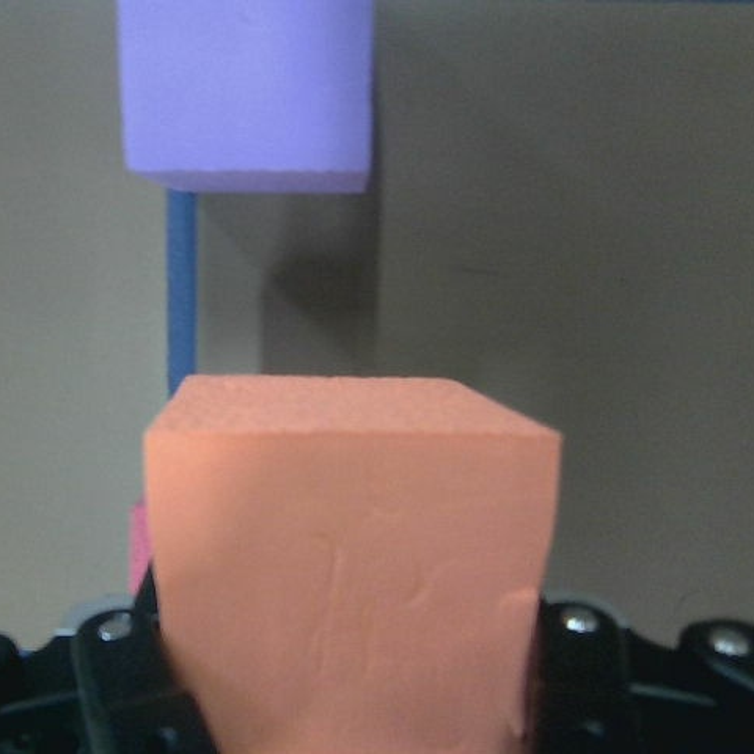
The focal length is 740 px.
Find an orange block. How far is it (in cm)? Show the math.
Location: (349, 527)
Edges: (154, 564), (544, 564)
Apparent size = 544 - 154 = 390 px
Actual size ≈ 5.7 cm
Depth = focal length * actual size / apparent size = 740 * 5.7 / 390 = 10.8 cm
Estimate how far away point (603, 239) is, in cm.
22.0
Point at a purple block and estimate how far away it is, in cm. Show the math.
Location: (248, 93)
Edges: (121, 96), (371, 96)
Apparent size = 371 - 121 = 250 px
Actual size ≈ 6.2 cm
Depth = focal length * actual size / apparent size = 740 * 6.2 / 250 = 18.4 cm
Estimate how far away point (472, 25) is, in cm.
21.3
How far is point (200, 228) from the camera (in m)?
0.231
